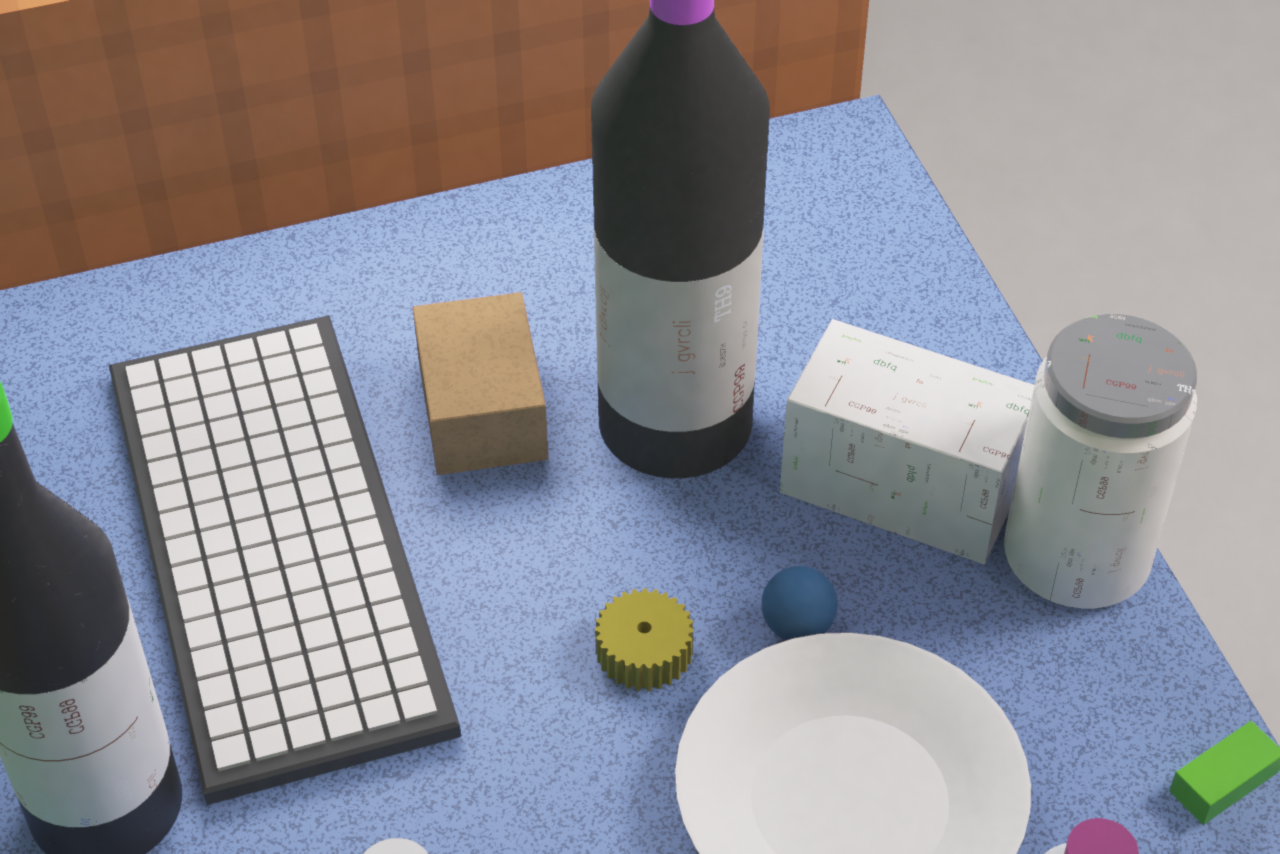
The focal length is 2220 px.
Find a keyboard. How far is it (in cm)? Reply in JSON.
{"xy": [278, 561], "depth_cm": 117.8}
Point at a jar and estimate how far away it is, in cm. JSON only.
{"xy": [1100, 459], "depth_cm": 107.8}
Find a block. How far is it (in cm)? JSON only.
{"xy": [1226, 772], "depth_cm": 108.6}
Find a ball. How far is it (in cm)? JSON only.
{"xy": [799, 603], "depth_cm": 113.2}
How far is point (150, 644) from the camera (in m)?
1.160
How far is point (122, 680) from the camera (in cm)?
98.8
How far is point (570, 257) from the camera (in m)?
1.349
